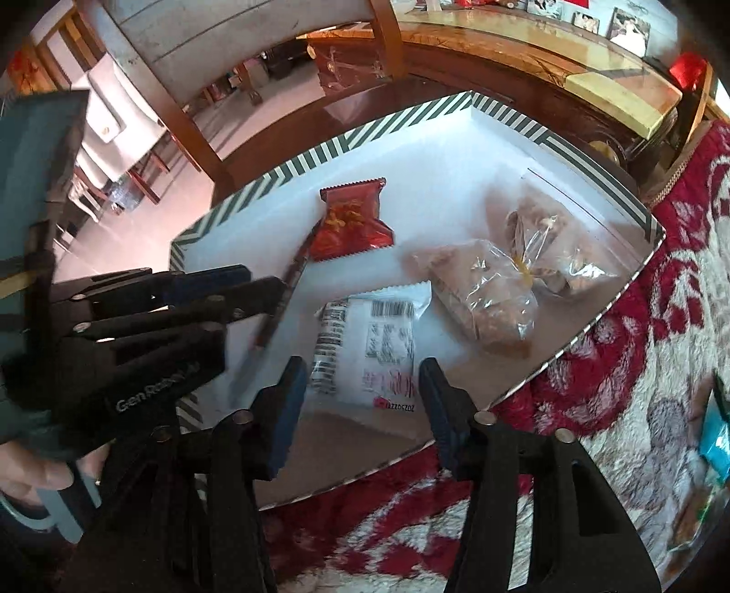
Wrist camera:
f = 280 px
Q: Who's farther from the camera here, the surface at (572, 207) or the surface at (362, 417)?
A: The surface at (572, 207)
Q: Which lies at a shorter distance from the camera: the surface at (564, 180) or the surface at (271, 440)?
A: The surface at (271, 440)
Q: What's the z-distance of the surface at (397, 508) from the camera? Round it.
A: 13cm
Q: How far back from the lens is the surface at (219, 414)? Round it.
A: 16cm
Q: So how far away from us is the surface at (433, 289) in this picture? Round it.
A: 15cm
Q: distance the surface at (572, 207) and the surface at (271, 440)
Round it.
A: 23cm
